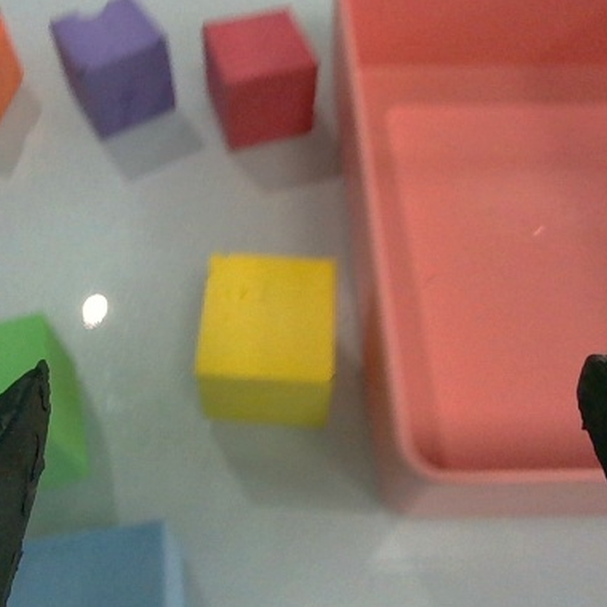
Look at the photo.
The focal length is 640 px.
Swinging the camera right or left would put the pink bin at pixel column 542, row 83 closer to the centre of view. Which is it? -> right
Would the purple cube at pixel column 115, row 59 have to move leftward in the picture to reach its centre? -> no
